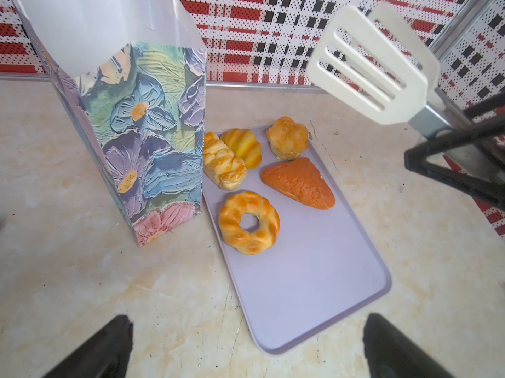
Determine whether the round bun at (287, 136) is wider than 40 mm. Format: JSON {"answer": true}
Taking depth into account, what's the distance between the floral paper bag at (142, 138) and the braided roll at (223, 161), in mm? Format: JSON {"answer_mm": 209}
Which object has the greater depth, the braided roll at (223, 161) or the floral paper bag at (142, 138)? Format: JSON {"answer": "braided roll"}
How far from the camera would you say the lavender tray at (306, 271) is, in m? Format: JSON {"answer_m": 0.399}
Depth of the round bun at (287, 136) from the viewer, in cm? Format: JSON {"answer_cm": 48.2}
